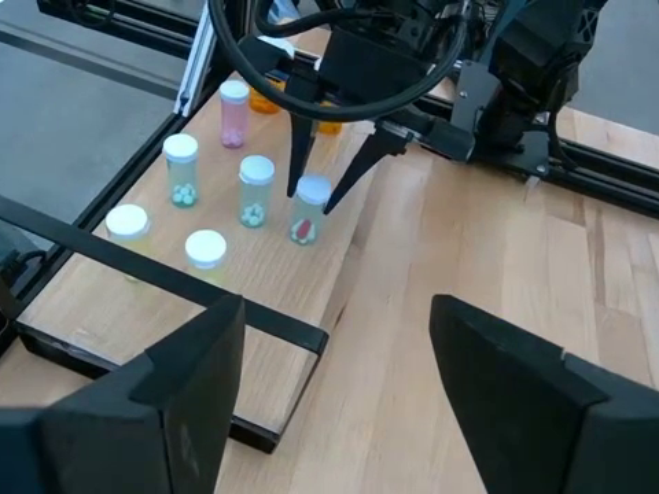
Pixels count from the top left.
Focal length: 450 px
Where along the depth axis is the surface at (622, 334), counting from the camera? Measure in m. 0.453m
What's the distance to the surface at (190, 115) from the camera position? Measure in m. 0.510m
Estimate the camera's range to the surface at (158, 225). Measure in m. 0.362m
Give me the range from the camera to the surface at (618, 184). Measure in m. 0.576m
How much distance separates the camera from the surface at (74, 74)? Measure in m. 1.727m
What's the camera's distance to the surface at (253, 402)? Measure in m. 0.294m
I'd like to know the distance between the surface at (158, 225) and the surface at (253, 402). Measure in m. 0.167m
